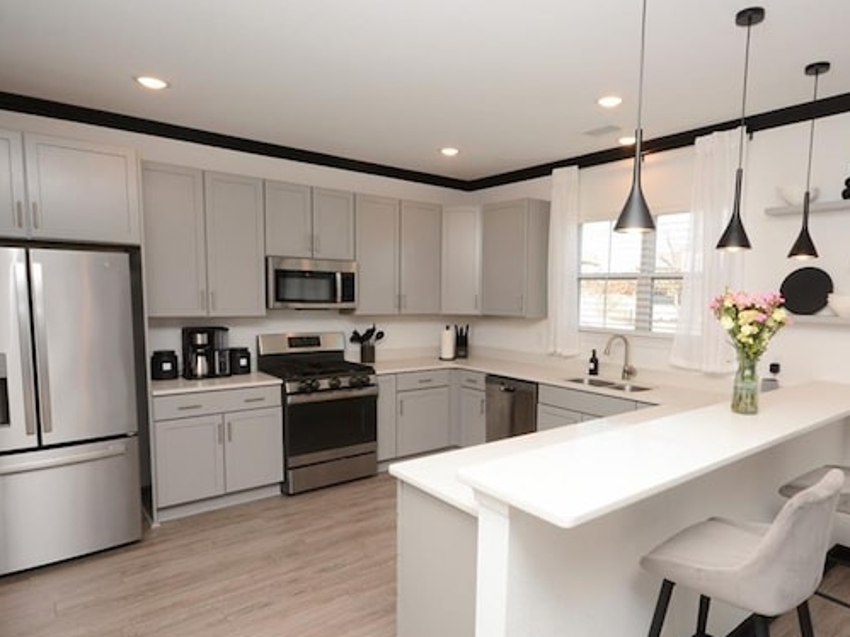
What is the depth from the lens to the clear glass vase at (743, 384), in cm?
232.2
